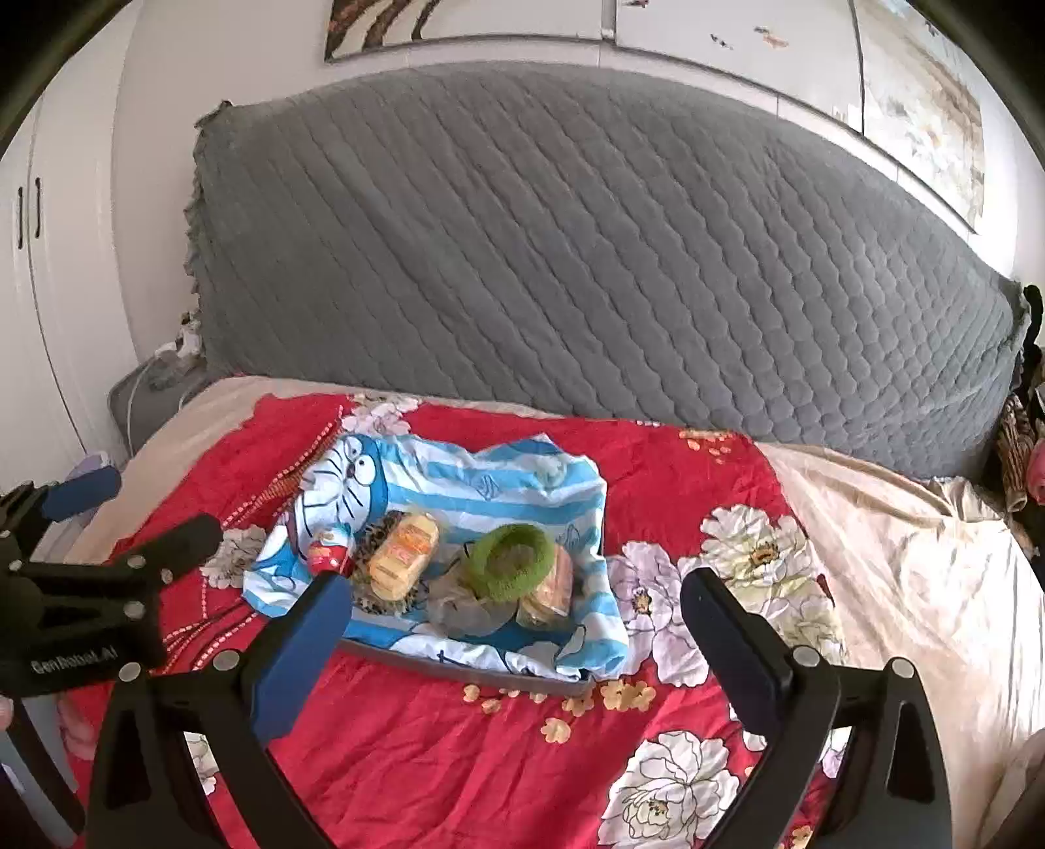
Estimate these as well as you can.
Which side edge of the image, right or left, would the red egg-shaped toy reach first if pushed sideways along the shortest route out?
Left

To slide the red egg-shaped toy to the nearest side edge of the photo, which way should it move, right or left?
Left

